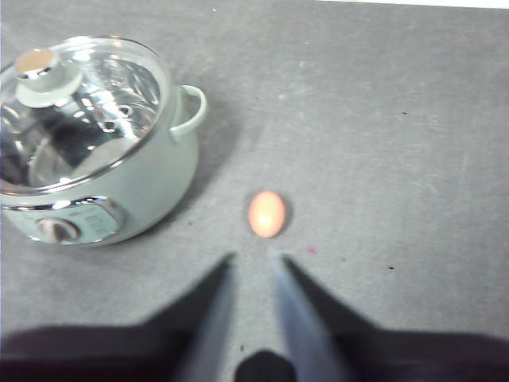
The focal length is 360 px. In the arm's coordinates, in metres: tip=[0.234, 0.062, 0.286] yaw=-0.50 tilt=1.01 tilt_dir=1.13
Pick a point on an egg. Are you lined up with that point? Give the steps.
Egg: at (266, 214)
Where the gripper would land if lowered vertically: below the image
Gap right in the image: about -0.010 m
Gap up in the image: about 0.167 m
Image right, in the arm's axes = (cos(yaw), sin(yaw)) = (cos(-0.50), sin(-0.50)) = (0.878, -0.479)
Image up, in the arm's axes = (-sin(yaw), cos(yaw)) = (0.479, 0.878)
Move = gap right * image right + gap up * image up = -0.010 * (0.878, -0.479) + 0.167 * (0.479, 0.878) = (0.071, 0.151) m
Goal = tip + move = (0.234, 0.062) + (0.071, 0.151) = (0.305, 0.213) m
Length of the move = sqrt(0.071^2 + 0.151^2) = 0.167 m
Lined up (within 0.02 m)? 0.167 >= 0.02, so no
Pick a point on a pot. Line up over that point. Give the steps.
Pot: at (136, 182)
Where the gripper would land if lowered vertically: below the image
Gap right in the image: about -0.144 m
Gap up in the image: about 0.171 m
Image right, in the arm's axes = (cos(yaw), sin(yaw)) = (cos(-0.50), sin(-0.50)) = (0.878, -0.479)
Image up, in the arm's axes = (-sin(yaw), cos(yaw)) = (0.479, 0.878)
Move = gap right * image right + gap up * image up = -0.144 * (0.878, -0.479) + 0.171 * (0.479, 0.878) = (-0.045, 0.219) m
Goal = tip + move = (0.234, 0.062) + (-0.045, 0.219) = (0.189, 0.281) m
Length of the move = sqrt((-0.045)^2 + 0.219^2) = 0.224 m
Lined up to begin with (within 0.02 m)? 0.224 >= 0.02, so no
